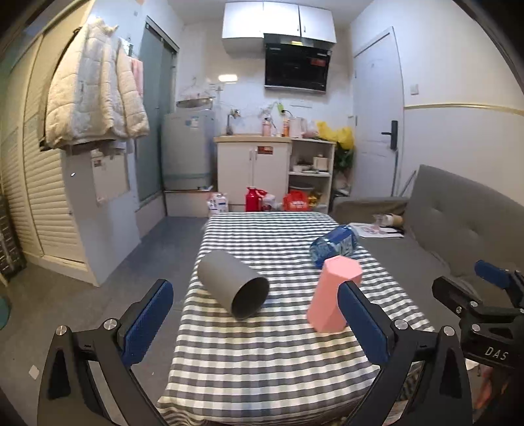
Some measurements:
1. From end to end, how long is the grey cylindrical cup?
[1] 211mm [2] 117mm
[2] 117mm
2. Could you estimate how far the checked tablecloth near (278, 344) is from the camera?
[1] 228mm [2] 152mm [3] 341mm
[1] 228mm
3. i need the depth for the grey cylindrical cup
[1] 477mm [2] 920mm [3] 247mm
[3] 247mm
